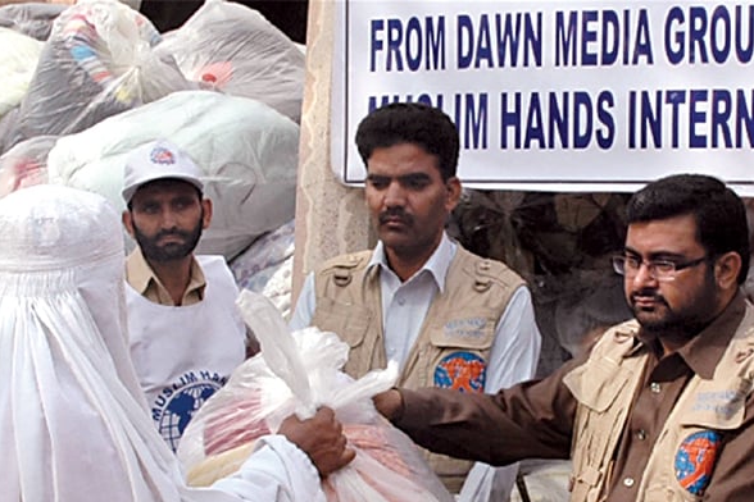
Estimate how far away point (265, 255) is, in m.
5.133
